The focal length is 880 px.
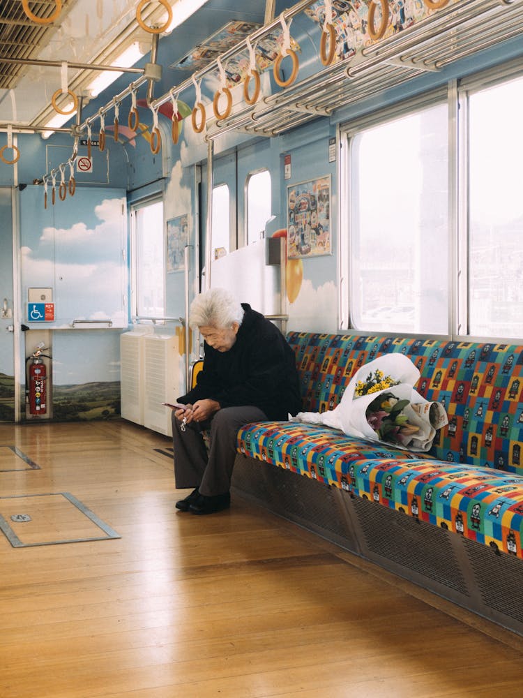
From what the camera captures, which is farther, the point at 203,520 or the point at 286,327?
the point at 286,327

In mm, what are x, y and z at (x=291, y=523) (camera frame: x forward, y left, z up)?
(4535, -153, -901)

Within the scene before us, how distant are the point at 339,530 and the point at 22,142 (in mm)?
6305

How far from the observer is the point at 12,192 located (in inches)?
349

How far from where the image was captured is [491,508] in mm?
2709

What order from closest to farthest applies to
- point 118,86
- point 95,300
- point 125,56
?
1. point 125,56
2. point 118,86
3. point 95,300

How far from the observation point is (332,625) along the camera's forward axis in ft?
10.0

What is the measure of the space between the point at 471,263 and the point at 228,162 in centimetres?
315

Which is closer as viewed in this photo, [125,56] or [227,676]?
[227,676]

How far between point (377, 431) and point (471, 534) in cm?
95

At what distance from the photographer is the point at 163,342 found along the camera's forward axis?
775 centimetres

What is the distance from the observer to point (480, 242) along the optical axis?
420 centimetres

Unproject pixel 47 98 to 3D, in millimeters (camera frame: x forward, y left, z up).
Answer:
(6727, 1640, 1912)

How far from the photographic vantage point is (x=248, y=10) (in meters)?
5.31

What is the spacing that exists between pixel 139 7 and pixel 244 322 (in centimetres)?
200

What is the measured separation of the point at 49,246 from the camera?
29.3ft

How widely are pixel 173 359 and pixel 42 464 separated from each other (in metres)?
1.67

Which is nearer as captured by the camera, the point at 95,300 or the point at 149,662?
the point at 149,662

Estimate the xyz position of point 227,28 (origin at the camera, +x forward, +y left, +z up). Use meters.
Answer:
(5.60, 0.22, 2.04)

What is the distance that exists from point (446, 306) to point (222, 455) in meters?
1.39

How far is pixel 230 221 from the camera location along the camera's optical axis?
271 inches

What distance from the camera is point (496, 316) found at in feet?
13.4

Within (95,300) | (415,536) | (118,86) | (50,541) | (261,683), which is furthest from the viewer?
(95,300)
